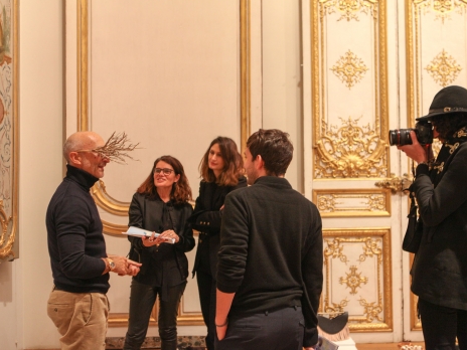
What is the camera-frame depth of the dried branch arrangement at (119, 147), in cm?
240.0
